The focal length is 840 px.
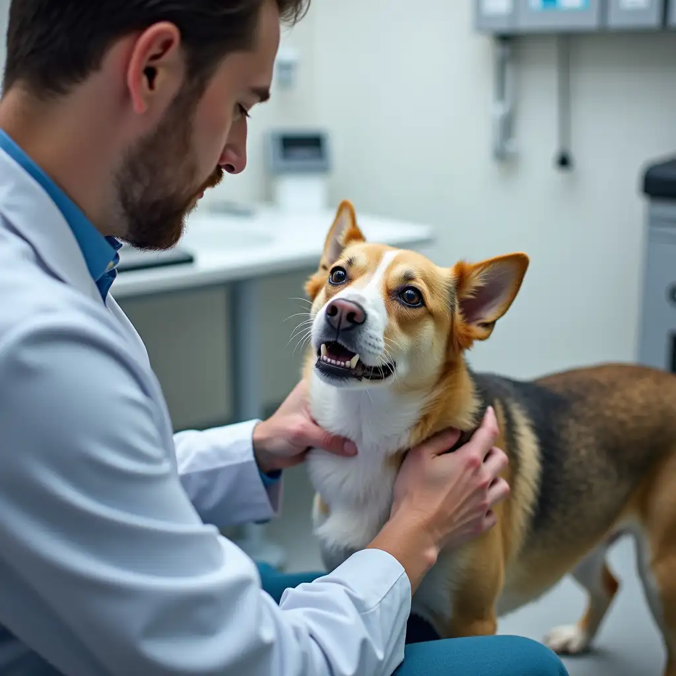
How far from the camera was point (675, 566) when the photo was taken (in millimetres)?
1500

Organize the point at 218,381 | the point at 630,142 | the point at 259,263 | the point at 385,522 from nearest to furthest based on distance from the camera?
the point at 385,522
the point at 259,263
the point at 630,142
the point at 218,381

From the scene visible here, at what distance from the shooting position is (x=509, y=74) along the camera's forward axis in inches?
108

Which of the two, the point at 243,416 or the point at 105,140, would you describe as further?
the point at 243,416

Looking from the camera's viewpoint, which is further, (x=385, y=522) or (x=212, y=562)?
(x=385, y=522)

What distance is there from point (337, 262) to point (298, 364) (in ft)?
6.83

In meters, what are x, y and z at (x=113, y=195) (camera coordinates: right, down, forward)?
(-0.22, -0.14, 0.81)

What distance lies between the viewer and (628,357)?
2.77 metres

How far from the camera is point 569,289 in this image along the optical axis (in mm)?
2834

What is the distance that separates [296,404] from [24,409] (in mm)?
762

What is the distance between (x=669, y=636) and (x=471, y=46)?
2.00 metres

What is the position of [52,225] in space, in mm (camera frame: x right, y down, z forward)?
(-255, -100, 749)

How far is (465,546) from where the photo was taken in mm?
1267

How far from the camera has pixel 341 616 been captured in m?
0.85

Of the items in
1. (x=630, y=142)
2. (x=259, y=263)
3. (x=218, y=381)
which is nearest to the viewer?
(x=259, y=263)

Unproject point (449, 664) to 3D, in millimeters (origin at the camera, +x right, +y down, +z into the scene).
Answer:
(131, 382, 983)

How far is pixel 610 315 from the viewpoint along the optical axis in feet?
9.08

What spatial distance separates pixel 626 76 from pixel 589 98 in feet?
0.43

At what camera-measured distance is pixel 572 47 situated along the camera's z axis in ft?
8.52

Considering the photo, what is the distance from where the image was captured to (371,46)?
3.11 metres

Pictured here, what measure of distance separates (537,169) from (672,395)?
138 centimetres

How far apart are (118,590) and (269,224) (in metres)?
2.14
